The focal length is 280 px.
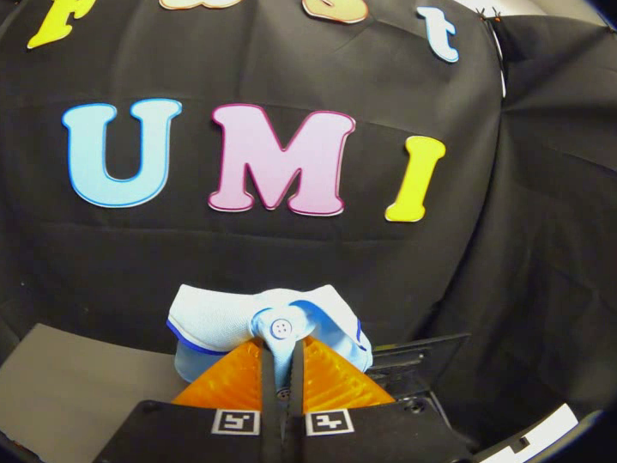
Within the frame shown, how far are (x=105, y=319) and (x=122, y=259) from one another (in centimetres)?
28.0

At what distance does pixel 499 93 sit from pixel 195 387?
1207 mm

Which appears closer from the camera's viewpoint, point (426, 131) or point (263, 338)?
point (263, 338)

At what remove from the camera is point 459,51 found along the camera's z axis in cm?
65.3

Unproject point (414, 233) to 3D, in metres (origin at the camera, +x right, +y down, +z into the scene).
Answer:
(0.335, 0.008, 0.843)

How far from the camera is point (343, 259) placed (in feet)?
2.677

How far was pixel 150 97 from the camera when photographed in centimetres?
51.3

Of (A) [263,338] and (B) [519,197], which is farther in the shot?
(B) [519,197]

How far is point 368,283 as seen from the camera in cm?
86.9

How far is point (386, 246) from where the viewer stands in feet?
2.741

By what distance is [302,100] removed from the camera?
62.1 centimetres

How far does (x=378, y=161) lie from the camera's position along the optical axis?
73.0 cm

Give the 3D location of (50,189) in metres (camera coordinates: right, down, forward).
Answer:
(-0.688, -0.124, 0.506)

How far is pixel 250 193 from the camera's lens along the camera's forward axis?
68.1cm

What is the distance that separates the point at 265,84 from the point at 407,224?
601mm

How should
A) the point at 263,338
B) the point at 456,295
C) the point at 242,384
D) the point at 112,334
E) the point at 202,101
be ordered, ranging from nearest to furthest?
the point at 242,384, the point at 263,338, the point at 202,101, the point at 112,334, the point at 456,295

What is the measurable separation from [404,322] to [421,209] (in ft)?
1.642

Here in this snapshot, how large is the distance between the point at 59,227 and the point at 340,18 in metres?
1.023

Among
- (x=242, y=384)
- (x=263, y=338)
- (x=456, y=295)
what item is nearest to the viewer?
(x=242, y=384)

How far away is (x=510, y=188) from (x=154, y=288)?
1.197 m

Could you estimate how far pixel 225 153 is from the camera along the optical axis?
62.6 centimetres

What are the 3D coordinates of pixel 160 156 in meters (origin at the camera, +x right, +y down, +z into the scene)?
(-0.347, -0.202, 0.579)
